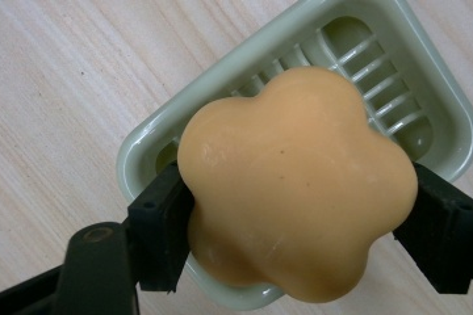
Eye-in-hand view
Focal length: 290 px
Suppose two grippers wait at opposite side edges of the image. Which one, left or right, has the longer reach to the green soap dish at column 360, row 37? left
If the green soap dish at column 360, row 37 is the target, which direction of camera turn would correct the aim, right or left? right
